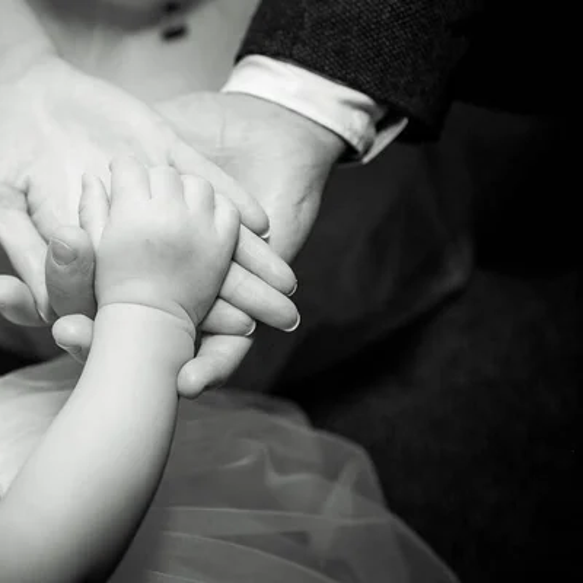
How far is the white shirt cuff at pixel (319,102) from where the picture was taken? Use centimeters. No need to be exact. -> Approximately 60 centimeters.
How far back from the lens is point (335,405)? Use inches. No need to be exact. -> 32 inches or so.
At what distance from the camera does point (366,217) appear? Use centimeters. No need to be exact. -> Roughly 71 centimeters from the viewpoint.
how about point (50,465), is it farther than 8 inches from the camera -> Yes.
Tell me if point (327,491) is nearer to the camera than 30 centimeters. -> No.
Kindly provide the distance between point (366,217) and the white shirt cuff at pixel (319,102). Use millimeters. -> They're about 127 millimeters apart.
